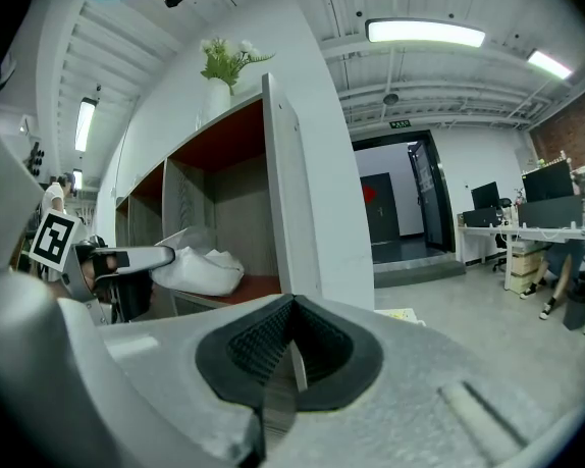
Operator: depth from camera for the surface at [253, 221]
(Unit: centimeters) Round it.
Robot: 32 cm
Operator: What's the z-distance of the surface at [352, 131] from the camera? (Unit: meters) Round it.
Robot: 2.25 m
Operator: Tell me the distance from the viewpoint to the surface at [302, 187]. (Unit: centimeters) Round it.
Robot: 23 cm
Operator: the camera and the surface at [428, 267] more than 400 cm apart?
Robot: no
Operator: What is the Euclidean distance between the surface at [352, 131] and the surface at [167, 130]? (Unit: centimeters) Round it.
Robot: 274 cm
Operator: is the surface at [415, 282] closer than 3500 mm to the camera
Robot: yes
